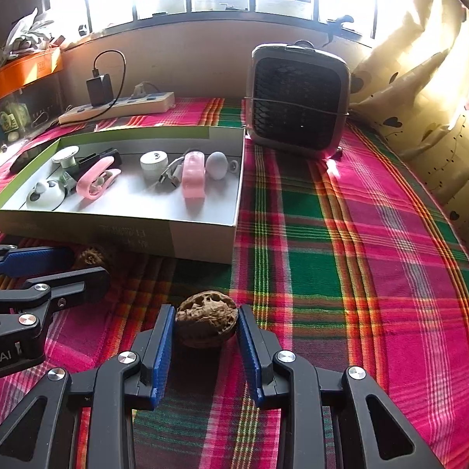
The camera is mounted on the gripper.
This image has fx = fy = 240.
To stretch a string straight from the camera to one object, which needs the longer string, the walnut or the grey fan? Format: JSON
Answer: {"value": "the grey fan"}
If this photo were flipped upside down, would the grey fan appear below the walnut? Format: JSON
Answer: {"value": "yes"}
Packing a shelf left to right in the order shown in the photo, does the grey fan go in before or after the walnut? Format: JSON
Answer: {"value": "after"}
If this camera image were flipped horizontally once, which side of the walnut would the grey fan be on: right or left? Format: JSON
Answer: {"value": "left"}
If this were one lens of a stereo pair, which would show the smaller disparity between left and right images: the grey fan or the walnut? Format: JSON
Answer: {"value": "the grey fan"}
